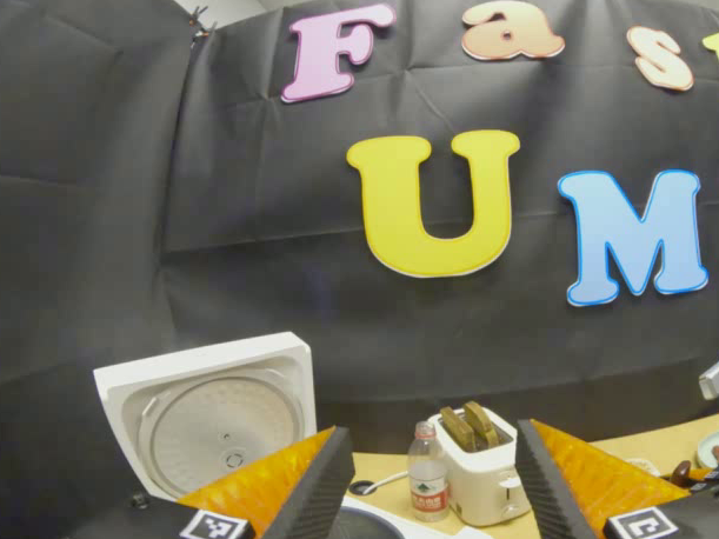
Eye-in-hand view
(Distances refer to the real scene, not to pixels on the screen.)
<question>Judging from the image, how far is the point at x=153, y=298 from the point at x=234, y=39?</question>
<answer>about 867 mm</answer>
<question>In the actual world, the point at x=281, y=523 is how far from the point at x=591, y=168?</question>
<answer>about 878 mm</answer>
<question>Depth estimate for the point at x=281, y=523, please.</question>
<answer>about 80 mm</answer>
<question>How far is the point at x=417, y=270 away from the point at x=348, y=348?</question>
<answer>about 252 mm</answer>
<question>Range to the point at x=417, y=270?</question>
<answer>about 783 mm</answer>
